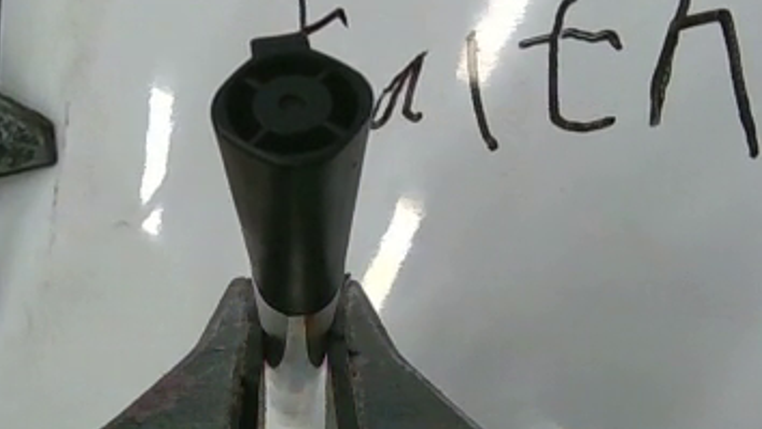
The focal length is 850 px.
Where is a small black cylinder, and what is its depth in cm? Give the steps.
Position in the image: (291, 113)
Endpoints: (225, 164), (359, 185)
Size in pixels = √((359 - 225)² + (185 - 164)²) = 136 px
True size ≈ 1.3 cm
Distance = focal length · true size / size in pixels = 850 · 1.3 / 136 = 8.1 cm
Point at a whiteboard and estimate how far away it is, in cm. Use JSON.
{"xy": [741, 274], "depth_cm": 17.3}
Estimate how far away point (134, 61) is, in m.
0.238
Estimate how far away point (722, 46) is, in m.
0.177
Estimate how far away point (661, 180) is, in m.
0.180
